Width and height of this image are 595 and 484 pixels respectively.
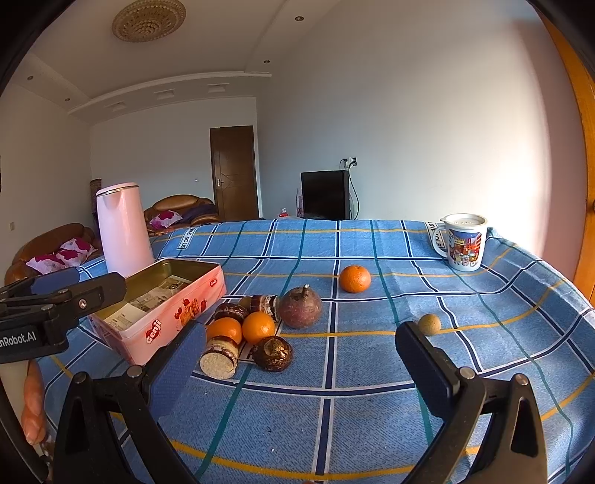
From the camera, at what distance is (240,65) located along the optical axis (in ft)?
8.31

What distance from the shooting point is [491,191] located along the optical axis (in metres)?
0.79

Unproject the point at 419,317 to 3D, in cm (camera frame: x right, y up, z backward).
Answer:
(14.8, -7.6, -25.0)

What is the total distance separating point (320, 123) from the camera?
202.4 centimetres

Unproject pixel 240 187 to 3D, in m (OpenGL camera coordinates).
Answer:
(-1.213, 1.388, -4.374)

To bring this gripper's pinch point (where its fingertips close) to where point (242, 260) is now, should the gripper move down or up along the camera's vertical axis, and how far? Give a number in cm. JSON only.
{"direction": "up", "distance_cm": 2.8}

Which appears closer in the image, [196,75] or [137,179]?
[196,75]

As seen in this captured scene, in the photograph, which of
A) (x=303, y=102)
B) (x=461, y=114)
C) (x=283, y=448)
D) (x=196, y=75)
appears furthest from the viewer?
(x=196, y=75)

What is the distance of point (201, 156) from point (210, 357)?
4.52 meters

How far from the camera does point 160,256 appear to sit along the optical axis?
0.53 metres

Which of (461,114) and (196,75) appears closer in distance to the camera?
(461,114)

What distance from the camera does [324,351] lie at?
0.715 ft

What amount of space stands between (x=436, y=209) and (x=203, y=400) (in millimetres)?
1373

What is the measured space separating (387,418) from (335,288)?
0.749 ft

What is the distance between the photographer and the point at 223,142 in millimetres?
3933

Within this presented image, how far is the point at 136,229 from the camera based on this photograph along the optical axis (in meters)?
0.43

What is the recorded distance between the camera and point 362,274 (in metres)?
0.32

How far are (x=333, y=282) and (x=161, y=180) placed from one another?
4398 mm

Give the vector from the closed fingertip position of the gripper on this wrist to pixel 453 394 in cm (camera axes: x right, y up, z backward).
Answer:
(5.0, -0.9, 7.7)

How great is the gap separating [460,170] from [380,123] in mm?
689

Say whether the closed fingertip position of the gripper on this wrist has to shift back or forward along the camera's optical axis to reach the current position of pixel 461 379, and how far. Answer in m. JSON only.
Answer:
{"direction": "back", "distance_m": 0.073}

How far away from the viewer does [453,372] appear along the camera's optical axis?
0.06m

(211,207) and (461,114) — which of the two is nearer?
(461,114)

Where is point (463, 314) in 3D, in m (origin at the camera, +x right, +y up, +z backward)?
(0.216, -0.077, -0.240)

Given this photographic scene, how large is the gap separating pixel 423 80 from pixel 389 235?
118.7cm

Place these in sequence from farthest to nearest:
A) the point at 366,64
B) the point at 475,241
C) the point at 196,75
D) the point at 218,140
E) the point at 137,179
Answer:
the point at 218,140 → the point at 137,179 → the point at 196,75 → the point at 366,64 → the point at 475,241

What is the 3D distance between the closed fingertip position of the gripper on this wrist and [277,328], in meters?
0.14
